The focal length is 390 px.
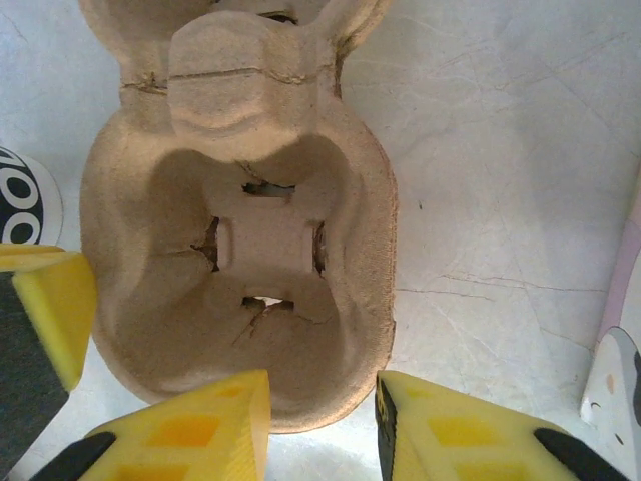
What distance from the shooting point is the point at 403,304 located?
0.519 feet

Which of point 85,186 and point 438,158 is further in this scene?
point 438,158

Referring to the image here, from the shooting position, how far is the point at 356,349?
113 mm

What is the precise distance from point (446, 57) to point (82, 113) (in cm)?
17.1

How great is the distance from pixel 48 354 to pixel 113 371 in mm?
35

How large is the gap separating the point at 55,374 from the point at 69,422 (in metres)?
0.150

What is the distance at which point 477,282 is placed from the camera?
15.0 centimetres

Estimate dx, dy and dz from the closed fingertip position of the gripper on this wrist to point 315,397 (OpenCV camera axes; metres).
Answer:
(-0.001, 0.010, 0.021)

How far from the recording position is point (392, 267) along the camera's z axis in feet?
0.357

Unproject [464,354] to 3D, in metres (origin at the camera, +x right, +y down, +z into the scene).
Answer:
(0.058, 0.044, 0.153)

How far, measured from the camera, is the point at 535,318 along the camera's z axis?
0.145m

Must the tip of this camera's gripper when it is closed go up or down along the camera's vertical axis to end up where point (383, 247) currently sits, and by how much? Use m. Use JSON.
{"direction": "up", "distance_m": 0.034}

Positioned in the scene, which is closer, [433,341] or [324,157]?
[324,157]

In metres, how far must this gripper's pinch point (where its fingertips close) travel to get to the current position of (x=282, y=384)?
0.030

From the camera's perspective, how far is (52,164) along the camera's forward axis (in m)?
0.201

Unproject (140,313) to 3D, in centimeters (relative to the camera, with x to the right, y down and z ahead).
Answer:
(-5.9, 2.4, 13.2)

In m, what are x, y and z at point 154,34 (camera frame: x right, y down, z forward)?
(-0.051, -0.065, 0.122)

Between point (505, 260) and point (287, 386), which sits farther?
point (505, 260)

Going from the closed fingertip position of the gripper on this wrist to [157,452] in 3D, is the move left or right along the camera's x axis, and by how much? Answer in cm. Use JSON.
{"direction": "left", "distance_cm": 2.5}

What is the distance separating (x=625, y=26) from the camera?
0.131m

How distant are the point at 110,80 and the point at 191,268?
108mm

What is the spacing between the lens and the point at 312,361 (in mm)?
124

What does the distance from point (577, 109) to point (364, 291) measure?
4.01 inches

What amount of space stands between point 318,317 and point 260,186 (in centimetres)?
5.8

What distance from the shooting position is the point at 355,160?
0.109 m
